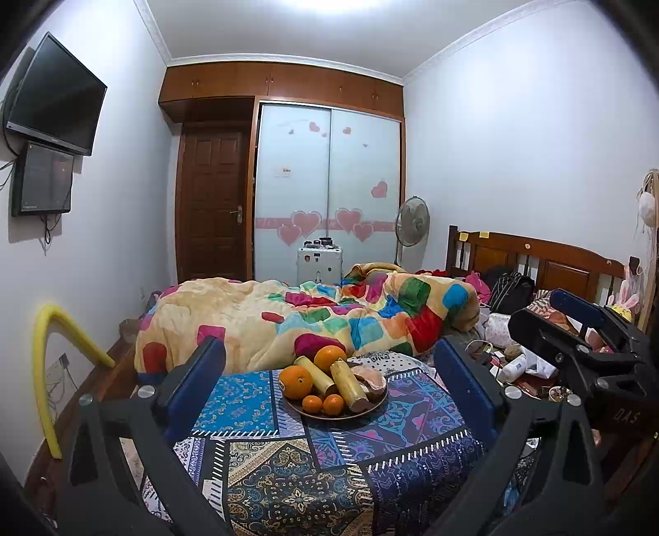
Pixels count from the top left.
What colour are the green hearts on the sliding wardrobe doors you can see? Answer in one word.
Pink

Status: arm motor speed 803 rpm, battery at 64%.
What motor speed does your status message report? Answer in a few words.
803 rpm

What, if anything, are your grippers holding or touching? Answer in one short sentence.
My grippers are open and don't appear to be holding anything.

Between the patterned cloth located at (288, 466) and the dark round plate located at (346, 415), what's closest to the camera?
the patterned cloth

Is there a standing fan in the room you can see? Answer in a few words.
Yes, there is.

Identify the one closer to the camera: point (255, 179) or point (346, 386).
point (346, 386)

point (393, 341) further than 40 inches from cam
no

What's the distance from my viewpoint to the bright patchwork quilt located at (330, 313)?
approx. 36.6 inches

